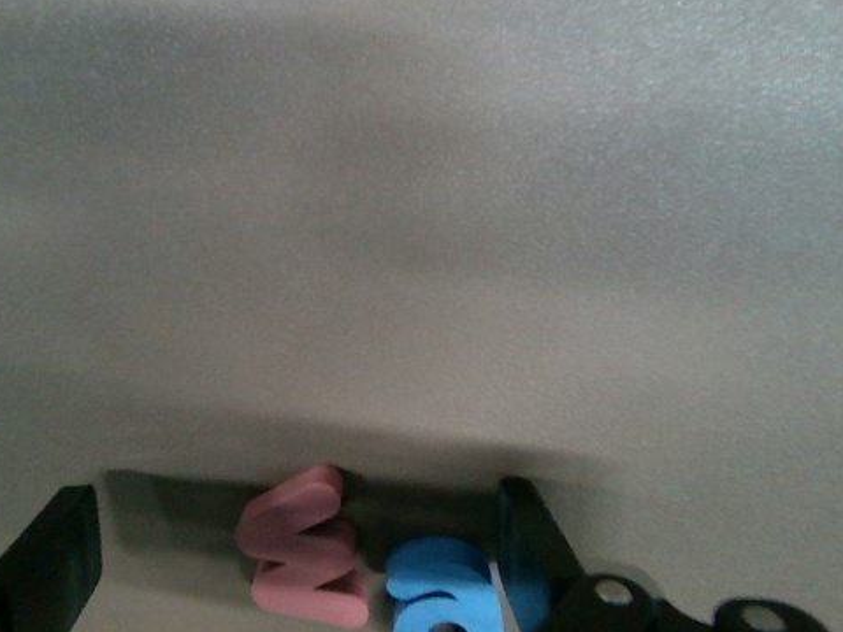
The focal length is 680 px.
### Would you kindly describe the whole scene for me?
A plain greyish surface fills most of the view, with soft bands of light and shadow across it. Near the bottom, a pink piece and a light blue piece, both shaped like letters or numbers, sit between the dark jaws of a gripper. The blue piece is close to the right jaw and is partly cut off by the bottom edge of the photo.

### How far is the light blue letter at [445, 620] laterally from where the fingertips are? Give it in meters. Use a full sentence.
Compared with the fingertips, the light blue letter at [445, 620] sits off to the side by 0.032 m to the right.

### What left-right and up-down translation of the end effector aligns it with the pink-red letter at [304, 566], leaving depth alone? Give it in meters. Use a full sentence.
Relative to where the gripper currently aims, the pink-red letter at [304, 566] lies 0.002 m to the right and 0.007 m down.

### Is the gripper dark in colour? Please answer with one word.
Yes

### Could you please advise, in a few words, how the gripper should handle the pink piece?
Grip its sides gently.

### Does pointing the jaws straight at the light blue letter at [445, 620] require an upward or a downward shift in the gripper camera image? Use a full sentence.
In the wrist camera frame, the gripper points at the light blue letter at [445, 620] by going down.

